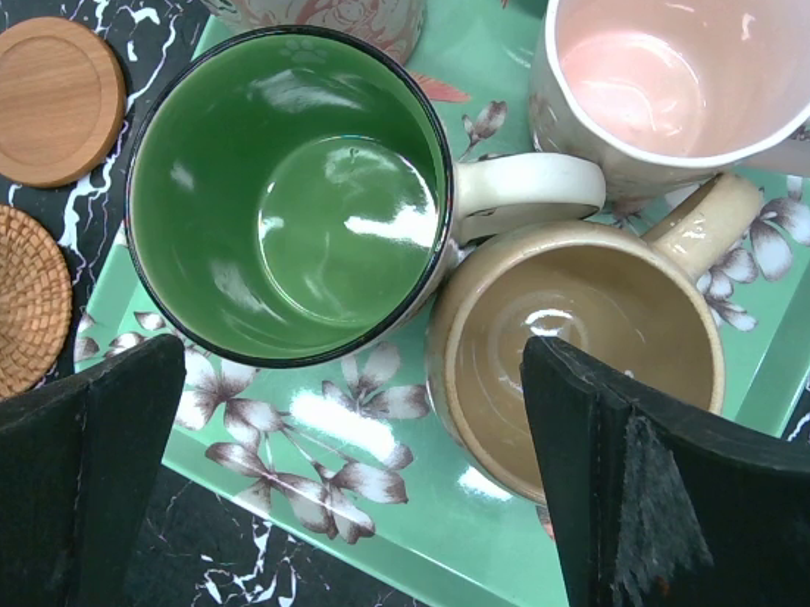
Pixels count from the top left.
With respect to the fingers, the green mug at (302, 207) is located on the left.
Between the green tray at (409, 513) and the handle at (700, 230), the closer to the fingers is the handle.
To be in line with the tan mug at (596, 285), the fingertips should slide 9.2 cm to the right.
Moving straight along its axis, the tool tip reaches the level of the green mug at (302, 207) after 11.7 cm.
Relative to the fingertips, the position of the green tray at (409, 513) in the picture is lower.
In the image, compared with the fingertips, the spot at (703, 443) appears lower.
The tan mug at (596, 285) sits 22.5 cm from the camera.
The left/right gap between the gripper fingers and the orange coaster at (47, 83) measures 16.6 cm to the left.
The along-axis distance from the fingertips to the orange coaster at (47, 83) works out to 19.4 cm.
